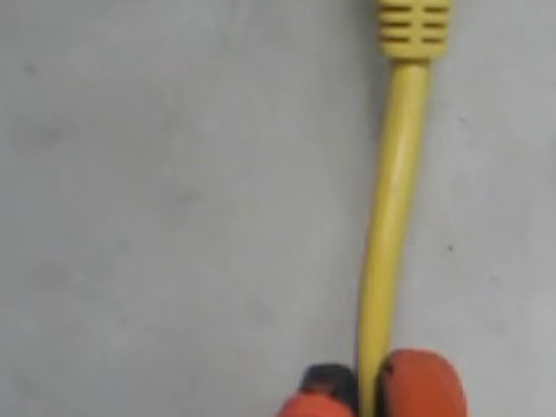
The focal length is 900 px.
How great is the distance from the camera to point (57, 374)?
0.481 ft

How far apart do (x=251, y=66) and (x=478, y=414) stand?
0.247 feet

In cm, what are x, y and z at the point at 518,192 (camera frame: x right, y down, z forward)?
(4.3, -0.3, 15.7)

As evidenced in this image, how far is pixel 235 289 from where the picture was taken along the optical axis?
15.0 cm

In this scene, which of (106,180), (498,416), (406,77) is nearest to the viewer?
(406,77)

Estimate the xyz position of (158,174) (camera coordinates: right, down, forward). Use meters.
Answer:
(-0.019, -0.005, 0.144)

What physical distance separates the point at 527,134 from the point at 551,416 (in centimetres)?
5.4

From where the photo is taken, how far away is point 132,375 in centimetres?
14.9

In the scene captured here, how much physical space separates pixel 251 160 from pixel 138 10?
2.9 centimetres

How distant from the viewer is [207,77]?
5.61 inches

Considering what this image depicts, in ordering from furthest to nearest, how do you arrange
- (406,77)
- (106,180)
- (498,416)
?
(498,416)
(106,180)
(406,77)

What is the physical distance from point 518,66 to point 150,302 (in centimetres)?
7.3

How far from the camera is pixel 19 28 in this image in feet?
0.446

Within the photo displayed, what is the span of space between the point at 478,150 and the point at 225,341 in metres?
0.054

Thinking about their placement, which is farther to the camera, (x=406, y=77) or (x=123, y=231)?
(x=123, y=231)

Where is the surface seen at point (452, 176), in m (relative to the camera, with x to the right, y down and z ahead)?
(0.030, -0.006, 0.154)

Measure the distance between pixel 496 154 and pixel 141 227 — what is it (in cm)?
6.1

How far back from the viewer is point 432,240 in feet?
0.509

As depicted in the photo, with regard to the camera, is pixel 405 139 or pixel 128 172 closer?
pixel 405 139

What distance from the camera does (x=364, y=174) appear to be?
0.150 m

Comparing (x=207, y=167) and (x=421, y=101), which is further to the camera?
(x=207, y=167)

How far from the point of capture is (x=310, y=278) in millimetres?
152

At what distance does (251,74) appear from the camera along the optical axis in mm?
144
